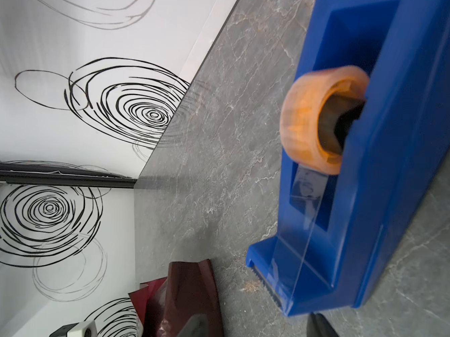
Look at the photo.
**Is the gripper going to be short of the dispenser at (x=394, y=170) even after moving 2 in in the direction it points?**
No.

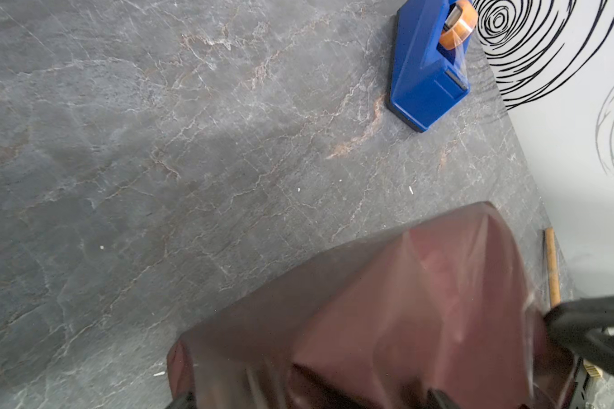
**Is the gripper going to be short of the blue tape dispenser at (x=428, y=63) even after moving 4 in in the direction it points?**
Yes.

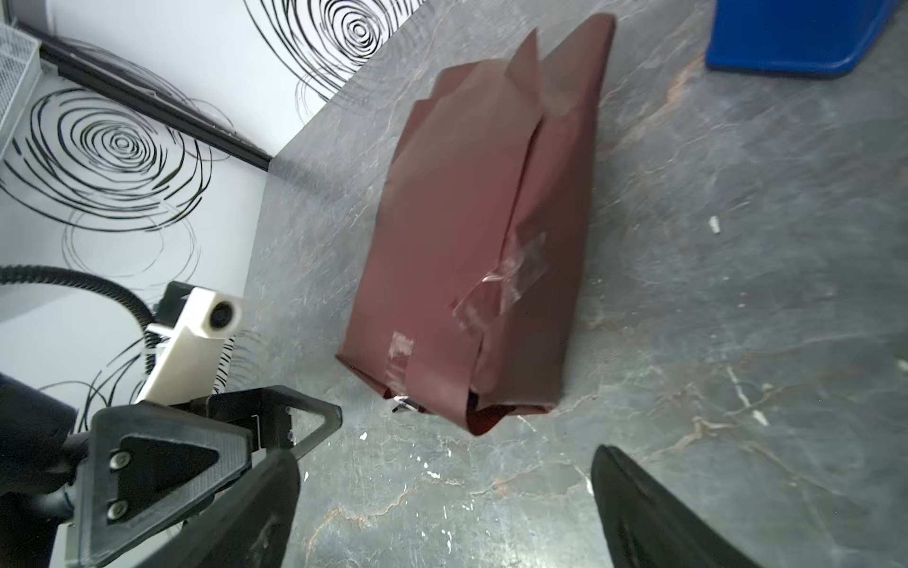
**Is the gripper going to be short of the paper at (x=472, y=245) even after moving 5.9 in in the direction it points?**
No.

